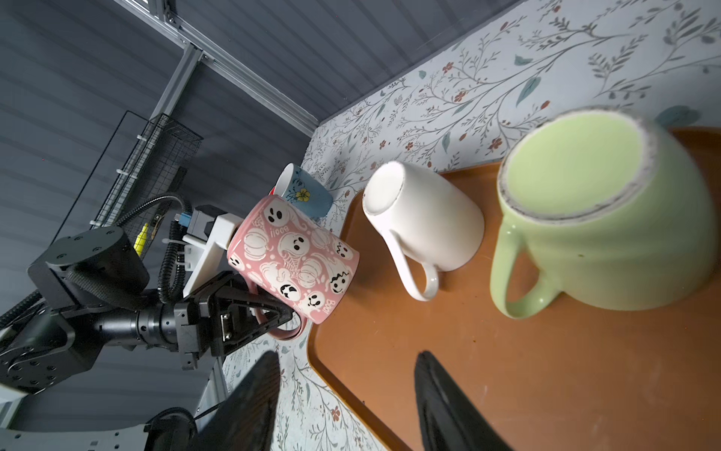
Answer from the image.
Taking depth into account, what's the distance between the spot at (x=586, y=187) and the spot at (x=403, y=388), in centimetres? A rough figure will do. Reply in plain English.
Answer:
Roughly 22 cm.
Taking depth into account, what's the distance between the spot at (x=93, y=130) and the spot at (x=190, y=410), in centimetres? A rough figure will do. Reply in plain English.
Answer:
Roughly 73 cm.
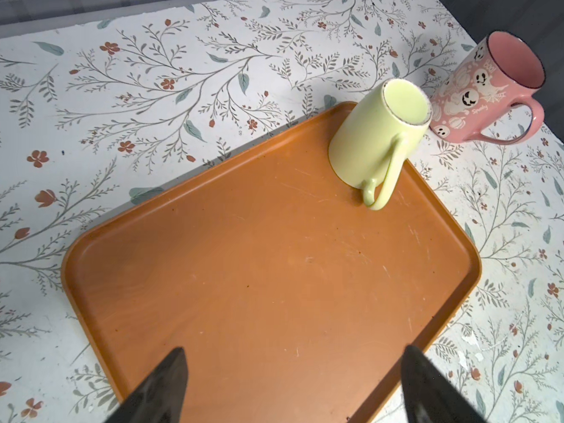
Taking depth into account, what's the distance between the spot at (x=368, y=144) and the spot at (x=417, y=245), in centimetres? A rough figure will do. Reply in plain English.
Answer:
Roughly 14 cm.
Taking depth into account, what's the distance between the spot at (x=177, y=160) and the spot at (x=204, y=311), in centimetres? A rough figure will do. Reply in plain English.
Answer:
Roughly 15 cm.
